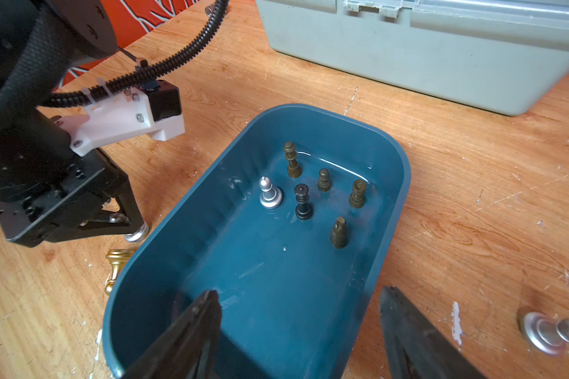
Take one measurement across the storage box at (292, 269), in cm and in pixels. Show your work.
Physical size: about 17.0 cm
Opposite edges: (162, 223), (371, 297)
Size in pixels = sqrt((371 - 162)^2 + (297 - 223)^2) = 222 px
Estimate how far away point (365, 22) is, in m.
0.29
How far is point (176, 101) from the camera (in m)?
0.22
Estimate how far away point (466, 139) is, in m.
0.28
